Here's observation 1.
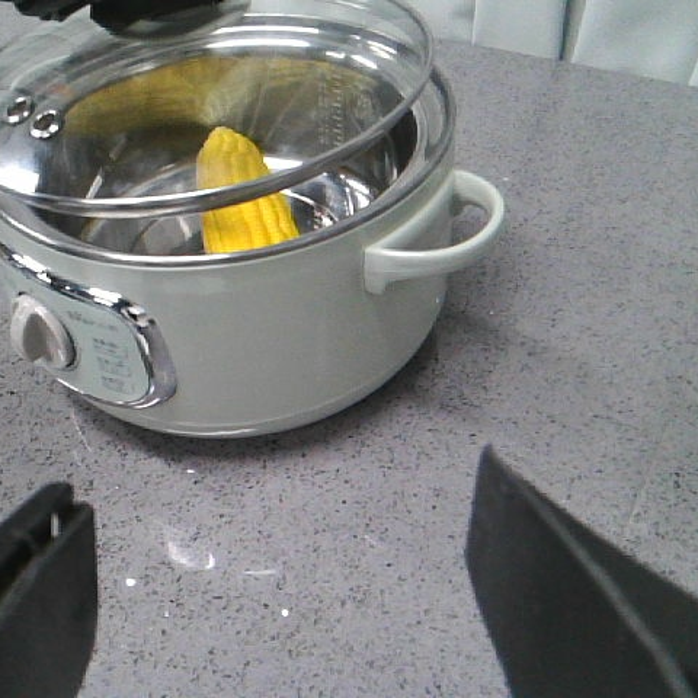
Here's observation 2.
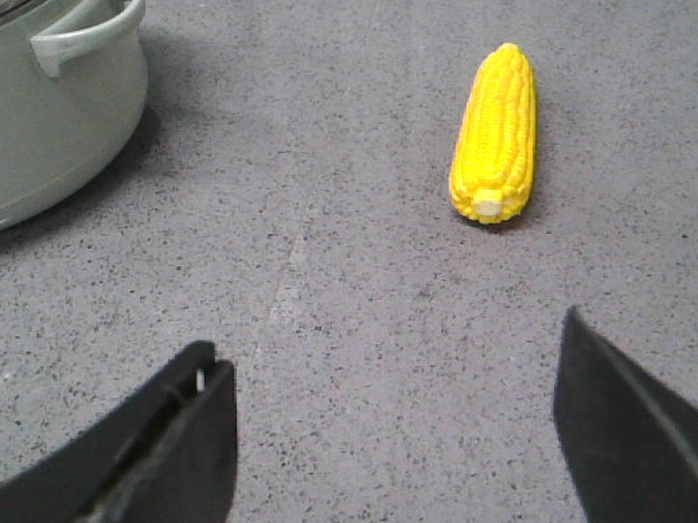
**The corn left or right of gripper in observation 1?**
left

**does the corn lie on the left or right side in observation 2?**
right

